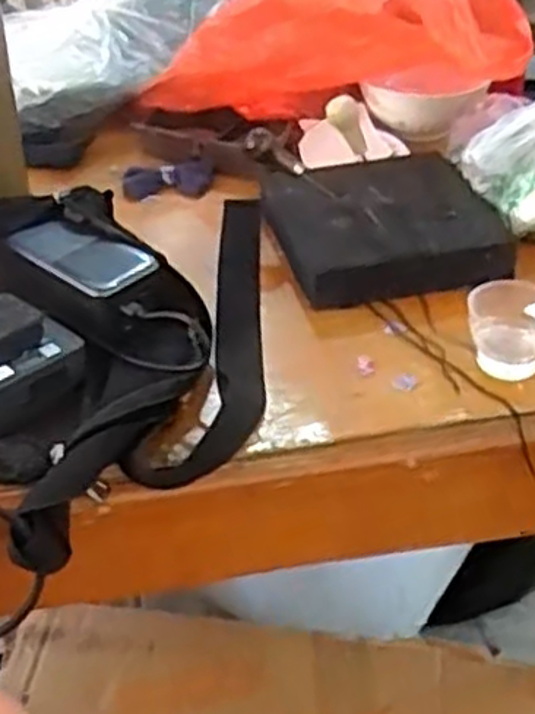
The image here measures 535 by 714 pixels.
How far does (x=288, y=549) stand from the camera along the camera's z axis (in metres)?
0.607

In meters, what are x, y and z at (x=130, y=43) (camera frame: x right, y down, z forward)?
(-0.127, -0.290, 0.862)

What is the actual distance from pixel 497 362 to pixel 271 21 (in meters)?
0.363

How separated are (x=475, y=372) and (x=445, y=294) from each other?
0.082 metres

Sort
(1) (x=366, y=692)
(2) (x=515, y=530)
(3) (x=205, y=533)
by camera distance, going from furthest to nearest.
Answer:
(1) (x=366, y=692) → (2) (x=515, y=530) → (3) (x=205, y=533)

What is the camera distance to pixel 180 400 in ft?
1.825

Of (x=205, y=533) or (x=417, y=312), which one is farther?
(x=417, y=312)

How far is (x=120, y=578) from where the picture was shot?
58.6 cm

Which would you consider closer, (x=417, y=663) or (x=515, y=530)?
(x=515, y=530)

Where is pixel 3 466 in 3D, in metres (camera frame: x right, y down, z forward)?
(-0.146, 0.060, 0.518)

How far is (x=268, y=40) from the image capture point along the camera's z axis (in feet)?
2.593

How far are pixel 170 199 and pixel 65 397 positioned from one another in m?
0.259

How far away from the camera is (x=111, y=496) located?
0.525 metres

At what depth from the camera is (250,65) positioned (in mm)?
808

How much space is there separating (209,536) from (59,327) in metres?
0.158

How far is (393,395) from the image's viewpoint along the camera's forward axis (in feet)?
1.907

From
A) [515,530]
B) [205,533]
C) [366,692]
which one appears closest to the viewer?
[205,533]

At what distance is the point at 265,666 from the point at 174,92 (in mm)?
493

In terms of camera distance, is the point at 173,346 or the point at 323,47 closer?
the point at 173,346

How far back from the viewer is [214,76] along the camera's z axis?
2.698ft

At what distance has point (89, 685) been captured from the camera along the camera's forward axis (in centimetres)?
73.6

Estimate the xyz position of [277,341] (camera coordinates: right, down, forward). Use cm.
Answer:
(0.6, -1.0, 61.5)
